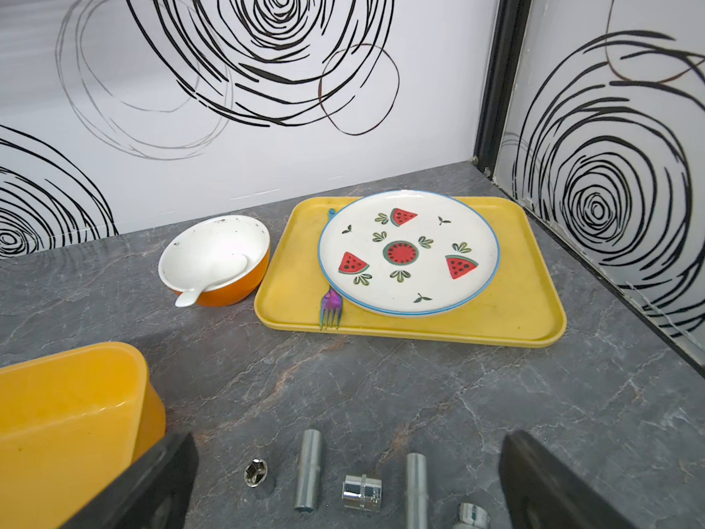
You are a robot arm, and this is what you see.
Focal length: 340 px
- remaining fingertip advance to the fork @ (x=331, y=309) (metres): 0.23
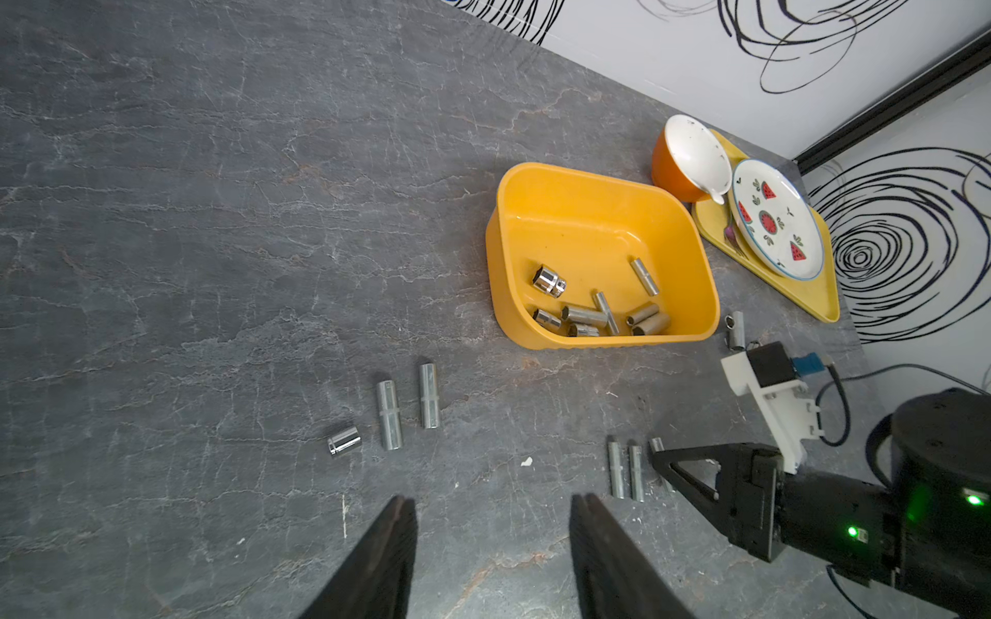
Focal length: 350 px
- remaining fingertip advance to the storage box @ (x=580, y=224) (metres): 0.34
